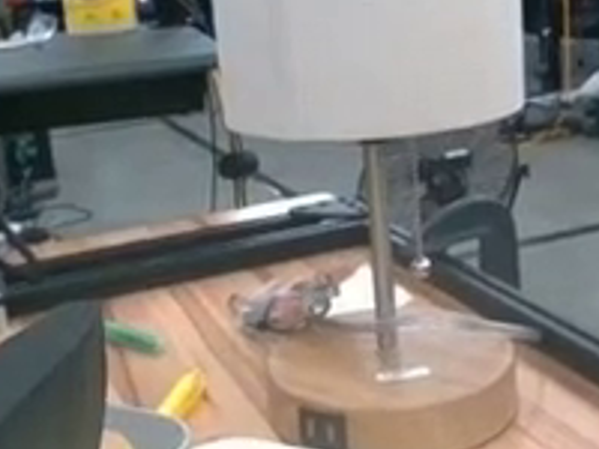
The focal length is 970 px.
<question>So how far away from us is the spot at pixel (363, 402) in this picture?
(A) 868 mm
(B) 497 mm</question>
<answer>(B) 497 mm</answer>
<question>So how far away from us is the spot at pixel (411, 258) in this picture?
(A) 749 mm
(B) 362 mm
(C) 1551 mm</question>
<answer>(A) 749 mm</answer>
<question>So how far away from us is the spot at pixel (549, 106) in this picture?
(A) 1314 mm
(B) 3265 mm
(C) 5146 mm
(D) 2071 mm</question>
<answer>(C) 5146 mm</answer>
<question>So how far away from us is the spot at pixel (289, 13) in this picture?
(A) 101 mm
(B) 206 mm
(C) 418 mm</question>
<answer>(C) 418 mm</answer>
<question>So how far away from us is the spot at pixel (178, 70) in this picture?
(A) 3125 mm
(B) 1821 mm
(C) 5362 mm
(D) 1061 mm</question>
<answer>(D) 1061 mm</answer>
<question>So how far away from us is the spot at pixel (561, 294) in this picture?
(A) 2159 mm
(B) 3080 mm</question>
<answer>(B) 3080 mm</answer>
